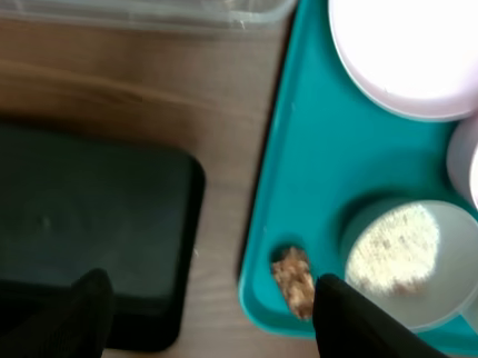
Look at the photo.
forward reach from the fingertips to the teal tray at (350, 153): 9 in.
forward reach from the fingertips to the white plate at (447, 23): 9 in.
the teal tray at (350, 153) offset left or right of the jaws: Right 5 in.
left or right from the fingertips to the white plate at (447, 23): Right.
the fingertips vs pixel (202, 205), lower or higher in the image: Lower.
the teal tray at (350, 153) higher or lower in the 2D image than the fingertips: Higher.
